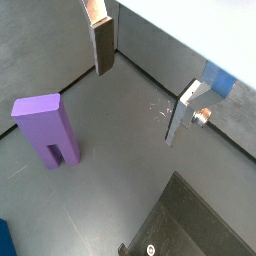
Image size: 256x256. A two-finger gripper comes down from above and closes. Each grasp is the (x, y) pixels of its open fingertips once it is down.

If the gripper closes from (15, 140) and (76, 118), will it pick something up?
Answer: Yes

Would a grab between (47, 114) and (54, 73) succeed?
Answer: No

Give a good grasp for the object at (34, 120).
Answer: [[19, 137], [73, 115]]

